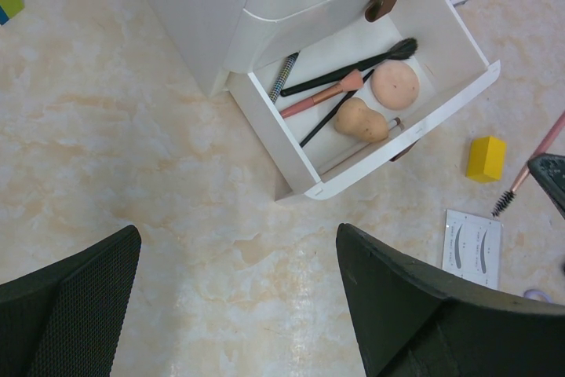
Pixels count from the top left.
Question: Going from the black brush @ (355, 67) to the pink brush @ (323, 91), what are the camera-frame left/right, up/down and forward/back distances? Report lengths in cm.
Answer: 3.8 to the left / 3.0 down / 1.0 back

Question: Compared with the peach puff @ (394, 84), which side is the patterned pencil @ (282, 76) on in the image, left or right?
Answer: left

Question: Measured from the camera's view, what's the offset of the pink brush @ (323, 91) from the peach sponge @ (361, 119) in left/right, up/down and forward/back? Report lengths in cm.
Answer: 3.1 to the left / 3.6 up / 2.9 forward

